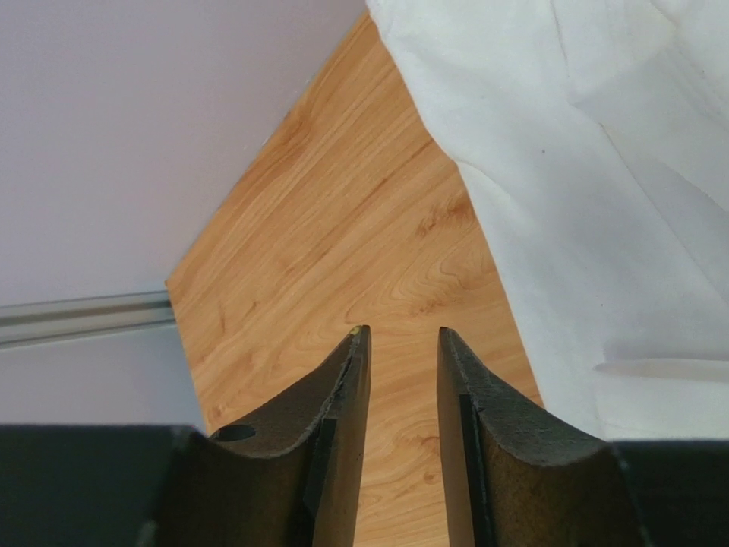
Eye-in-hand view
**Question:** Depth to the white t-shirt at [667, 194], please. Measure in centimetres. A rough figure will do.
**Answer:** Around 17 cm.

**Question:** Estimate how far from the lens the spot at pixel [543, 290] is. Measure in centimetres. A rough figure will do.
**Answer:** About 21 cm.

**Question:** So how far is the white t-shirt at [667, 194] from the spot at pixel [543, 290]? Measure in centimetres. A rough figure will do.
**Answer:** 6 cm or so.

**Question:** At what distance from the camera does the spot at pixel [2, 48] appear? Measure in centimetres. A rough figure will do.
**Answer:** The depth is 24 cm.

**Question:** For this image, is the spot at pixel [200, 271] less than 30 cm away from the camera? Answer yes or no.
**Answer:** no

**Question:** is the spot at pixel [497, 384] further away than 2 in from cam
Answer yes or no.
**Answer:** yes

